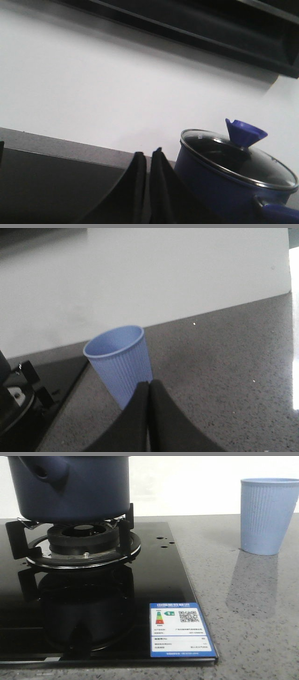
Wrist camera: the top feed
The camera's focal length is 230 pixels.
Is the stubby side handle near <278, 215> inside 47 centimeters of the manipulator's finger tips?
yep
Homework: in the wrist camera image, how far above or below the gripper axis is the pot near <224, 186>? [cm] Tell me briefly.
Just 12.0 centimeters down.
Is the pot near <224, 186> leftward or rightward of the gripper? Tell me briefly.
Right, that's it.
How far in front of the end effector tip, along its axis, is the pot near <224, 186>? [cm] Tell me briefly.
12.6 centimeters from the fingertips.
